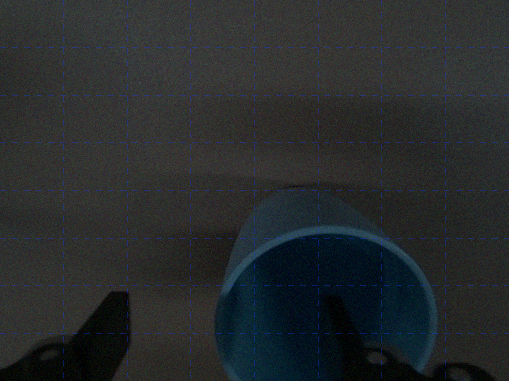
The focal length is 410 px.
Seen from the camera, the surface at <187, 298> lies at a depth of 0.262 m.
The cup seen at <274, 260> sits 0.256 m from the camera.
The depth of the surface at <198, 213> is 0.248 m.
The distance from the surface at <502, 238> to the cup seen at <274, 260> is 0.140 m.
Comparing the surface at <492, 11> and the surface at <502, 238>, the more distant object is the surface at <502, 238>.
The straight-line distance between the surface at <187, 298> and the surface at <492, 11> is 0.242 m.
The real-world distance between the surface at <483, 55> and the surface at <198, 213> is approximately 0.185 m.
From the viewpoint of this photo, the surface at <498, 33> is 0.224 m away.
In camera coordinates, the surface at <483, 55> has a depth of 0.227 m.
